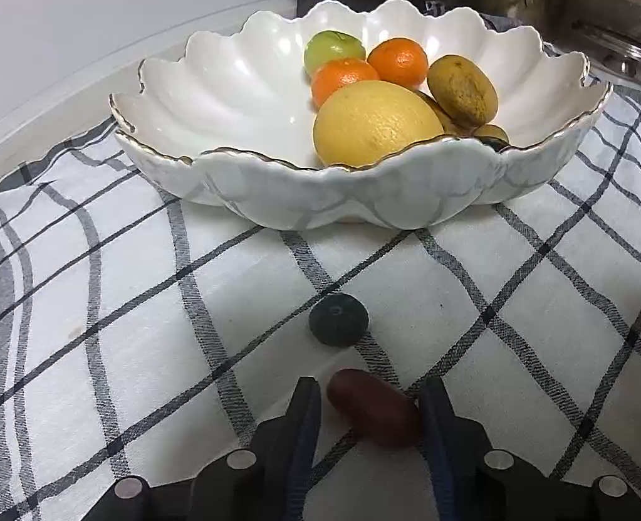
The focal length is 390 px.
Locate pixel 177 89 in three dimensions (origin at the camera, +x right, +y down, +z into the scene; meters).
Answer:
(-0.101, -0.118, 0.237)

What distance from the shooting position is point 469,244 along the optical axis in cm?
17.2

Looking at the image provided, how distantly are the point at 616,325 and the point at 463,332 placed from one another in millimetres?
74

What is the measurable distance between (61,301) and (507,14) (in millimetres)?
574

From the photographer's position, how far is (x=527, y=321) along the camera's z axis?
13.9 cm

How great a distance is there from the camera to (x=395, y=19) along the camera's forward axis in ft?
0.947

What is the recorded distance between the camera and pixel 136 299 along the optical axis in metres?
0.171

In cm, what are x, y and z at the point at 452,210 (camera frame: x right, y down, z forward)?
(5.3, -2.1, 14.8)

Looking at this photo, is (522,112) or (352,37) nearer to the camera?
(522,112)

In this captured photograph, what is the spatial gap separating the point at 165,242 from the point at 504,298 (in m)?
0.170

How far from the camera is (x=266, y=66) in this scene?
0.289 meters

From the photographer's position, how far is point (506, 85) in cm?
24.1

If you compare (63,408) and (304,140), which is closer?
(63,408)

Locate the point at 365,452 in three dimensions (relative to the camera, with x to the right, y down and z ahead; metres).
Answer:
(0.014, 0.062, 0.114)

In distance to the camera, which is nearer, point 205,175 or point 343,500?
point 343,500

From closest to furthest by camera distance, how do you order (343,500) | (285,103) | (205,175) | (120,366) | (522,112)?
(343,500), (205,175), (120,366), (522,112), (285,103)

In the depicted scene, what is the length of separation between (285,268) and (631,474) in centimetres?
16.8

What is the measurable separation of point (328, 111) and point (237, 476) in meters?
0.144

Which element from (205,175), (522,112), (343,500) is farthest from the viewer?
(522,112)

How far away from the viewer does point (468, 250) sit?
0.169m

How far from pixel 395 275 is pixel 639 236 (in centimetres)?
15.0

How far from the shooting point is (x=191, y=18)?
0.373 metres

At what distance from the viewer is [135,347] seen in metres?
0.153
